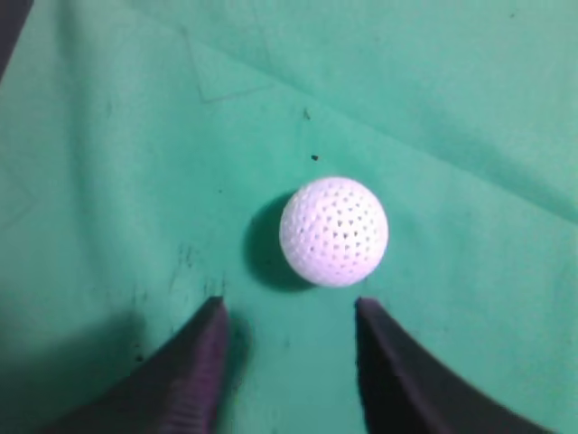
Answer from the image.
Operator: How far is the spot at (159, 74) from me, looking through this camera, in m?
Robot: 0.183m
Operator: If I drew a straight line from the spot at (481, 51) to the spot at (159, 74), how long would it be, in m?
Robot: 0.132m
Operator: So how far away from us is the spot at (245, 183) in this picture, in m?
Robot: 0.185m
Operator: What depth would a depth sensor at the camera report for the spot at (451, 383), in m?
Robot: 0.077m
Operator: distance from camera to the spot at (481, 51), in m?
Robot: 0.182m
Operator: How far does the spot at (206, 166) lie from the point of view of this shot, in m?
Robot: 0.186m
